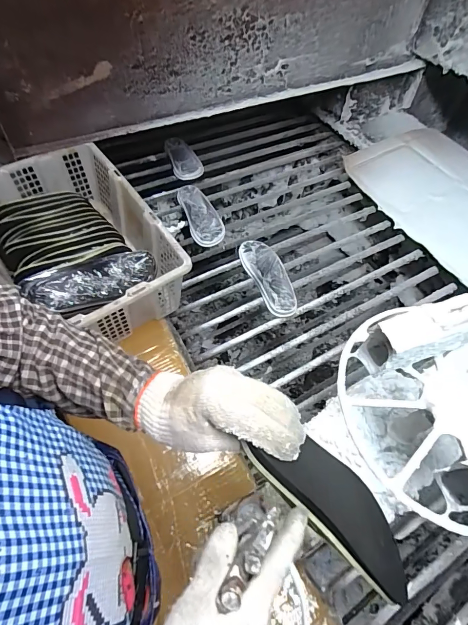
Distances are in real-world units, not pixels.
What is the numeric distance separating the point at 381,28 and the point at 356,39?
9.9cm

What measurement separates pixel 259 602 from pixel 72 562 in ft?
0.491

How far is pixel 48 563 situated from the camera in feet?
0.875

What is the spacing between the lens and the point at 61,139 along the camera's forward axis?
2.729ft

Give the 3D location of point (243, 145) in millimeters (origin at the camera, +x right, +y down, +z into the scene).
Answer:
(31, -592, 1249)

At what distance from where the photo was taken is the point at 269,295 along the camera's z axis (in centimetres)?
87.8

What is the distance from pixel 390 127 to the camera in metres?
1.376

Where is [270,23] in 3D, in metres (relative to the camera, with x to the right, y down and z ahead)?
(0.093, -0.730, 0.873)

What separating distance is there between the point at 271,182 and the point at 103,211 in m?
0.576

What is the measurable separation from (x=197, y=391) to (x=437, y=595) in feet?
3.185

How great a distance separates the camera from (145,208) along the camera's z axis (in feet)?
2.431

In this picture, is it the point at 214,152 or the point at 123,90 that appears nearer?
the point at 123,90

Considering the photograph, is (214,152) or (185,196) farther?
(214,152)

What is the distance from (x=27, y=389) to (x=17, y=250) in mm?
466

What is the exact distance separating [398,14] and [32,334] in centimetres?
137.5

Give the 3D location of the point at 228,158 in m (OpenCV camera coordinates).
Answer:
(-0.017, -0.516, 1.184)

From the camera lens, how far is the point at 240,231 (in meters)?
1.371

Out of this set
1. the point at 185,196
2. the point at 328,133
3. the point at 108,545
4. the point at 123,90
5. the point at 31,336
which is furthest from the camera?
the point at 328,133

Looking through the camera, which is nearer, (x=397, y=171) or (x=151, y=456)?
(x=151, y=456)

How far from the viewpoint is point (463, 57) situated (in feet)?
3.583

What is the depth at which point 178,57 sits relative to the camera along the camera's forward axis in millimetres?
830

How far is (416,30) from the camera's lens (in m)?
1.126

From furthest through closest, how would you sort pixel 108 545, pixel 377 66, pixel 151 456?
pixel 377 66, pixel 151 456, pixel 108 545
